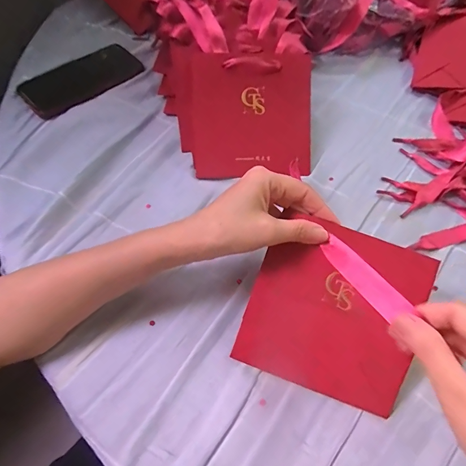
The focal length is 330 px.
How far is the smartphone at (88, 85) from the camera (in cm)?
46.9
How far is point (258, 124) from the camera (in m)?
0.38
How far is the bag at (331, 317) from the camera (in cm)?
27.2
